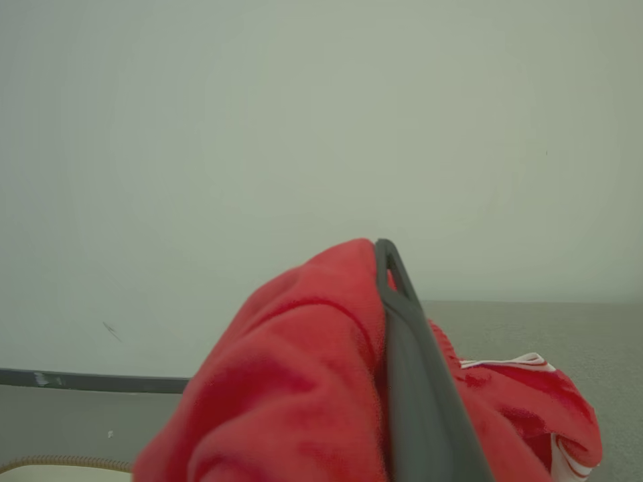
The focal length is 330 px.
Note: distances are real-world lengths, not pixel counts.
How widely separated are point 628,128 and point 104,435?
1.099m

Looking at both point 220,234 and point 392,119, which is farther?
point 220,234

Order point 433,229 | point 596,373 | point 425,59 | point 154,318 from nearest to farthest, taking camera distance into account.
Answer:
point 596,373 < point 425,59 < point 433,229 < point 154,318

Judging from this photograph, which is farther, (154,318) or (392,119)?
(154,318)

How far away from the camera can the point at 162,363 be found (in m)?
0.750

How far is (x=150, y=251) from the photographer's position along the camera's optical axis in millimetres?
642

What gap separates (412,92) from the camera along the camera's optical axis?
1.610ft

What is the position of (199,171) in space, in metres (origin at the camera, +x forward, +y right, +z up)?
(0.575, -0.203, 0.118)

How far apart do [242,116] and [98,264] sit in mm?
403

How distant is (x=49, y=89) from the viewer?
542 millimetres

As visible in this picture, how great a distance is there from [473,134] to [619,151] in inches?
9.69

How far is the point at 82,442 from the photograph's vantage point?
26.20 inches

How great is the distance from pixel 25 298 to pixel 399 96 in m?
0.827

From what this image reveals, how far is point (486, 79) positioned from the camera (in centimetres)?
46.9

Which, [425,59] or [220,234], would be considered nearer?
[425,59]

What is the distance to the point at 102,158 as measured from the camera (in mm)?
581

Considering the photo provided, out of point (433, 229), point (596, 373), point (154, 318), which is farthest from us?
point (154, 318)

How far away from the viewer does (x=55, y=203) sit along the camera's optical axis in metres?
0.620

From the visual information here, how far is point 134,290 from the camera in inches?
26.70

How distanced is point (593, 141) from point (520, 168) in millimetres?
120

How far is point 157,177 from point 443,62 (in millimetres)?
496

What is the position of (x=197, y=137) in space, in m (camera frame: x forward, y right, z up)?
(0.552, -0.199, 0.168)

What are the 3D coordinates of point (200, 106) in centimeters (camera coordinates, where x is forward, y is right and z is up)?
(53.2, -18.7, 21.0)
